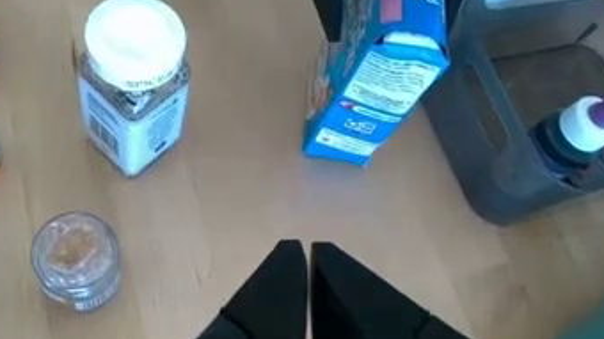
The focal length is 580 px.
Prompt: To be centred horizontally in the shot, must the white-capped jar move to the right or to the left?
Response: right

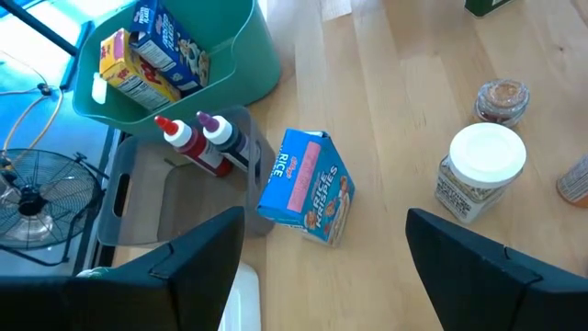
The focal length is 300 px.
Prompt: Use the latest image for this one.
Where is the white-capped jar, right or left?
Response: right

